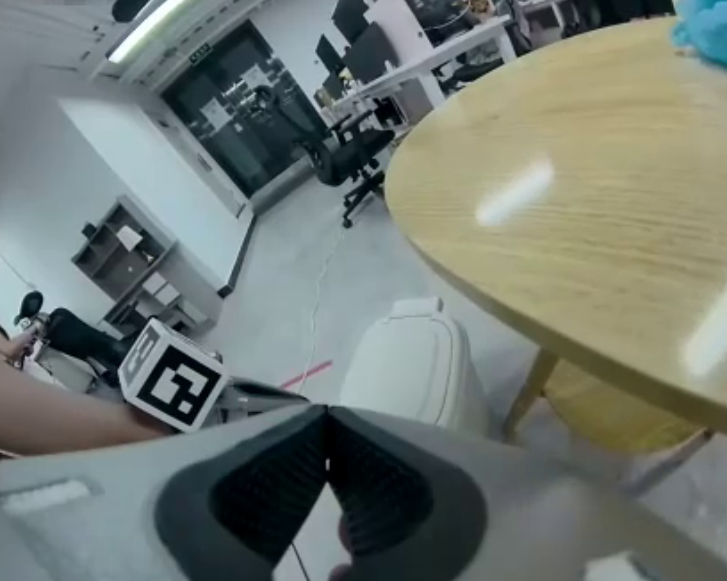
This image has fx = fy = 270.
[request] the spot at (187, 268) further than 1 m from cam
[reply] Yes
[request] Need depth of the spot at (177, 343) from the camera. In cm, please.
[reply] 18.6
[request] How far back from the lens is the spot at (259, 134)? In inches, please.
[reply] 143.4
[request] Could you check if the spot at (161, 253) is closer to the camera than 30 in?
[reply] No
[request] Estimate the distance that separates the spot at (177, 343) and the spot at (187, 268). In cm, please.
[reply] 228.1
